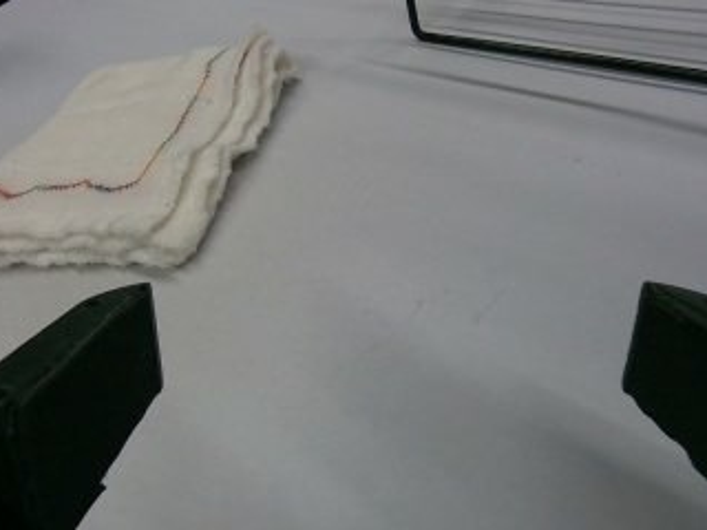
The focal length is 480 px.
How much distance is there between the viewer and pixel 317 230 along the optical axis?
7.32 inches

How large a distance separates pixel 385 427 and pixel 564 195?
0.100 meters

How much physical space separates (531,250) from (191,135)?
0.517 feet

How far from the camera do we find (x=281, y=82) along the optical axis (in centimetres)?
24.8

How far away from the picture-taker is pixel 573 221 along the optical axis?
0.523ft

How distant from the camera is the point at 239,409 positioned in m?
0.148

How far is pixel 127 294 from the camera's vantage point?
84 millimetres

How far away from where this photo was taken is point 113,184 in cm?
21.4

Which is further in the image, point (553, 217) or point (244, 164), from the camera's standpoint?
point (244, 164)

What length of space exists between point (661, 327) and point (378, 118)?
167 mm

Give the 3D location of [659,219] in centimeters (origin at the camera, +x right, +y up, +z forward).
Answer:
(9.6, 1.4, 15.2)

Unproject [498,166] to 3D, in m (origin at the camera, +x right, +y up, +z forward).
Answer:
(0.055, 0.037, 0.183)

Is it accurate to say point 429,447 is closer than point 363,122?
Yes

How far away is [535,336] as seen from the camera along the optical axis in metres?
0.138

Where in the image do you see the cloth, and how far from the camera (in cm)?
(115,166), 22.1 cm

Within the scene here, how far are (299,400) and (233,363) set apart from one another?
1.14 inches

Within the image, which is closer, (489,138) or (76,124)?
(489,138)

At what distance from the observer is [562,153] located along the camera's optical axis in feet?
0.587
